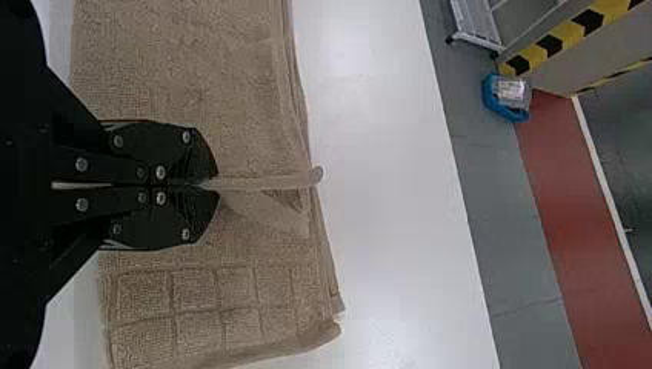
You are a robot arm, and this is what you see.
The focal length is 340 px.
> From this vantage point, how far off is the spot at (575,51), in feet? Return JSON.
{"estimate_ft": 6.2}
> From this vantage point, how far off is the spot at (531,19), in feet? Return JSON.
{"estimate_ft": 6.3}
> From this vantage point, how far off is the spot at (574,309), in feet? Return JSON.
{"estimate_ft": 5.8}
